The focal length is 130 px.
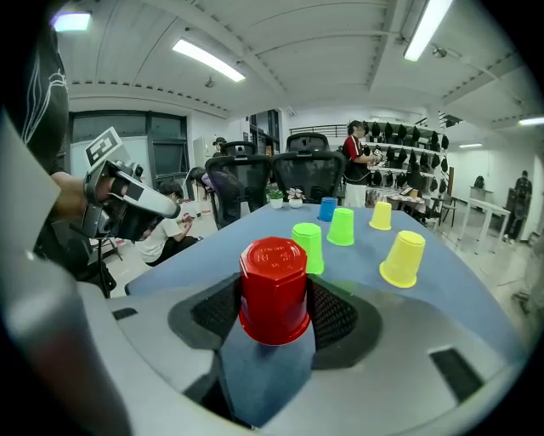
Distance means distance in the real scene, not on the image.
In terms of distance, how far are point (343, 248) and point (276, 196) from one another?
1.265ft

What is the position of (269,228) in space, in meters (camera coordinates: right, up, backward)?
(-0.014, -0.046, -0.408)

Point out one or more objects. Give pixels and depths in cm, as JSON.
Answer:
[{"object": "upside-down red cup", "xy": [274, 289], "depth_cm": 7.2}]

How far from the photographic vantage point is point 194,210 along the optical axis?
106.77 inches

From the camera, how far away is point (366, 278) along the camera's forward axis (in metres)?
0.18

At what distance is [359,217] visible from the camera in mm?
443

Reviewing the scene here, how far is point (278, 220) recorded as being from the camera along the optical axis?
1.544 ft

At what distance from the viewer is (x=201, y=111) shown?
8.146 feet

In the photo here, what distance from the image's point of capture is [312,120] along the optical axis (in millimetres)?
5514

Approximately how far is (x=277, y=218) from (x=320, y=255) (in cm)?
29.3

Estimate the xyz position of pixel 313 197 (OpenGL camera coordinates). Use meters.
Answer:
(0.304, 0.125, -0.971)

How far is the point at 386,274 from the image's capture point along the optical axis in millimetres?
171

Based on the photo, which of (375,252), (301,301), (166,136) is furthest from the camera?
(166,136)

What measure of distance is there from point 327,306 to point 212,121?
422.0cm

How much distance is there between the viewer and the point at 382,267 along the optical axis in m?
0.19

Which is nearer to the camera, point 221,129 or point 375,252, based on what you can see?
point 375,252

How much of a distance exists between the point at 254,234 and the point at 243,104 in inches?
160.37

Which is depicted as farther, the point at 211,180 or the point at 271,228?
the point at 211,180
